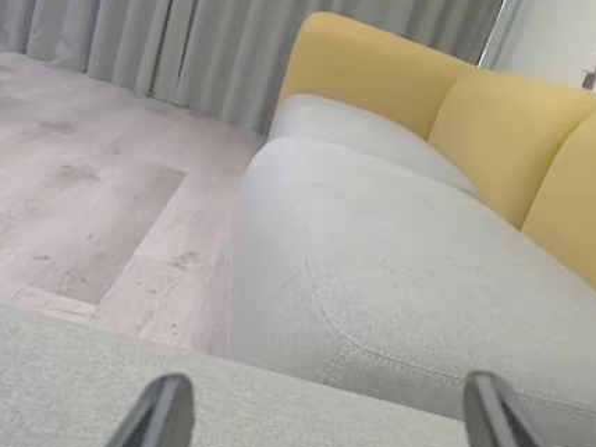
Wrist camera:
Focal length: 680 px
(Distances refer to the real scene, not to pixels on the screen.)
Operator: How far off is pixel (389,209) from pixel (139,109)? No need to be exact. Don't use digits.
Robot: Two hundred forty-two centimetres
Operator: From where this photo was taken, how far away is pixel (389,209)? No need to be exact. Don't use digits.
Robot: One hundred four centimetres
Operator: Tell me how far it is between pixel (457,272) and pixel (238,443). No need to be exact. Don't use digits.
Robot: Fifty-five centimetres
